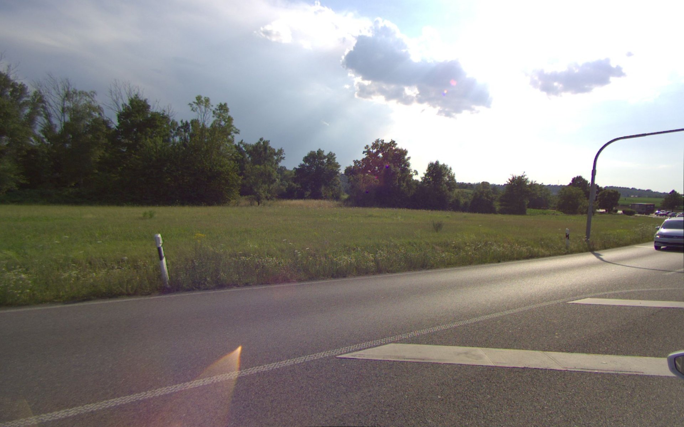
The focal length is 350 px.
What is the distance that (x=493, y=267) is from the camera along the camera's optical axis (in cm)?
1021

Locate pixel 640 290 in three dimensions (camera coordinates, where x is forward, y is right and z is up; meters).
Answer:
(7.28, 6.13, -1.49)

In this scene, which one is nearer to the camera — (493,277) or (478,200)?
(493,277)

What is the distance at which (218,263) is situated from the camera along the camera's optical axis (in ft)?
25.1

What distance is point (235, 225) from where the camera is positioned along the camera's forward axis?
1329 centimetres

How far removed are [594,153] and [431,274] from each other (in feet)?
51.9

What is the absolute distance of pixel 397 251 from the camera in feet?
35.2

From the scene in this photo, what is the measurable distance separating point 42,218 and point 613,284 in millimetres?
18051

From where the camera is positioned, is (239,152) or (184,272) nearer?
(184,272)

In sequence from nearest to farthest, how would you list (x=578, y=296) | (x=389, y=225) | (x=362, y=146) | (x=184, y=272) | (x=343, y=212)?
(x=578, y=296), (x=184, y=272), (x=389, y=225), (x=343, y=212), (x=362, y=146)

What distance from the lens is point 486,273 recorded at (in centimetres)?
919

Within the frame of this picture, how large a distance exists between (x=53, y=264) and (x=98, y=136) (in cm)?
5557

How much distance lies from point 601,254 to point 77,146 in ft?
162

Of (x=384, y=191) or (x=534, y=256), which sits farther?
(x=384, y=191)

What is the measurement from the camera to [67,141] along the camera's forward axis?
135 ft

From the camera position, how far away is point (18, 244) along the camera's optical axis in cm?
768

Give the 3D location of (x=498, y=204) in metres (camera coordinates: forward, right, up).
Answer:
(79.26, 34.86, 2.62)

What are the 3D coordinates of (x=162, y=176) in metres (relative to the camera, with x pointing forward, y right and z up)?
(40.57, -21.09, 4.37)

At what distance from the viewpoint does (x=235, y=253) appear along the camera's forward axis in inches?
348

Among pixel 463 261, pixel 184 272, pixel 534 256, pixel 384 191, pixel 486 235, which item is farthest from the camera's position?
pixel 384 191

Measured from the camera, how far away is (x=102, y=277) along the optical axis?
622 centimetres

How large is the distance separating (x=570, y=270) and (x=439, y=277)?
440 centimetres

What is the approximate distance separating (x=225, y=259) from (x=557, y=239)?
17.4m
